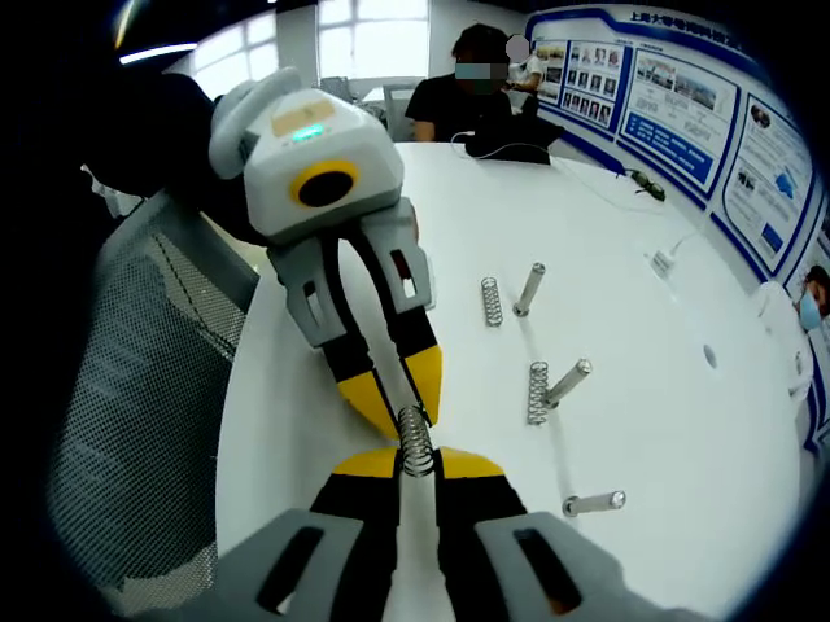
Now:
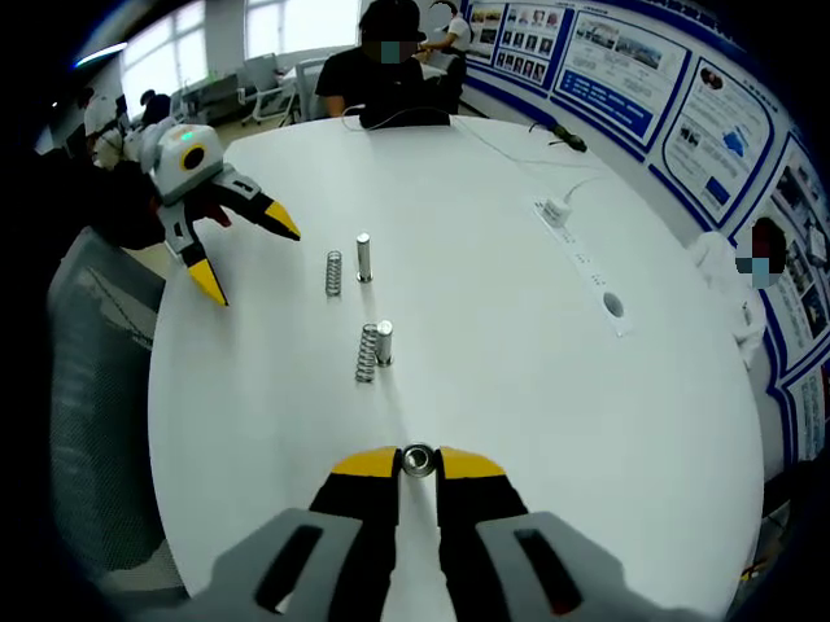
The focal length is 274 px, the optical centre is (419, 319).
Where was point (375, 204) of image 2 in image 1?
[511, 235]
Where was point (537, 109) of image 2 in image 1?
[605, 153]
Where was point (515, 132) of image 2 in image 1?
[606, 177]
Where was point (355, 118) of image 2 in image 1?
[462, 146]
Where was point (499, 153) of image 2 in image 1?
[602, 198]
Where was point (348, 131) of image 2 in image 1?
[459, 158]
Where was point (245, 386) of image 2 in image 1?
hidden
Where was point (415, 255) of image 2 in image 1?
[563, 294]
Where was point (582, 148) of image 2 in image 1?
[662, 197]
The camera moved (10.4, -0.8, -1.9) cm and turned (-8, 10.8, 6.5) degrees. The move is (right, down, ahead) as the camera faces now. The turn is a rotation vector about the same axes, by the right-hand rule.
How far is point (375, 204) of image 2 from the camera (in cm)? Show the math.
Match in image 1: (511, 235)
Lens distortion: too large to triangulate
Depth by eye: about 35.2 cm
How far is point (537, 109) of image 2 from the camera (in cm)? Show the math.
Match in image 1: (605, 153)
Lens distortion: too large to triangulate
Depth by eye: about 193.1 cm
